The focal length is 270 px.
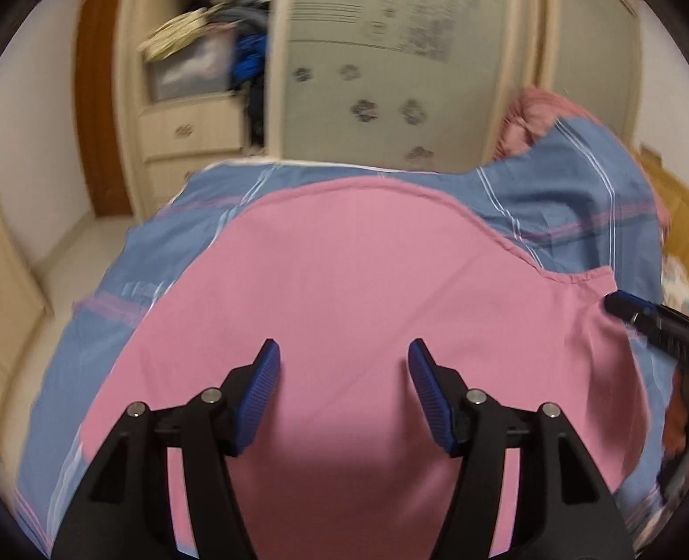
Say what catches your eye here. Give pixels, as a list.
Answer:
- pink garment (365, 276)

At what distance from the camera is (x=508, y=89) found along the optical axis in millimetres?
672

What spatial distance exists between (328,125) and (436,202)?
0.690 meters

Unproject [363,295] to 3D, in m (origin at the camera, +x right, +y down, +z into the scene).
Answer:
(0.013, 0.010, 0.184)

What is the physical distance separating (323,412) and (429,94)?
0.948 meters

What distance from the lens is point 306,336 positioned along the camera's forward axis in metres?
0.163

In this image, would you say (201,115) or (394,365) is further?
(201,115)

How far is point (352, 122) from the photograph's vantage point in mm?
776

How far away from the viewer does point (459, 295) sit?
19.0cm

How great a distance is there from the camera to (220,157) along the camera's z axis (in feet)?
2.781

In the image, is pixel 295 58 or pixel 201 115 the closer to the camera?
pixel 295 58

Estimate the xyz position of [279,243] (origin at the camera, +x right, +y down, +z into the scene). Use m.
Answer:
(-0.052, -0.029, 0.212)

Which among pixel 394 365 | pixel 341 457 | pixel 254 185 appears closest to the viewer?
pixel 341 457

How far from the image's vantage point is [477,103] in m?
0.729

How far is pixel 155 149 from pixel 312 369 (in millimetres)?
1098

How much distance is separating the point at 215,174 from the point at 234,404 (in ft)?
2.242

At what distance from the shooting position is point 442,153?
86.1 cm

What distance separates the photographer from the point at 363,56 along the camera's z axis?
2.050ft
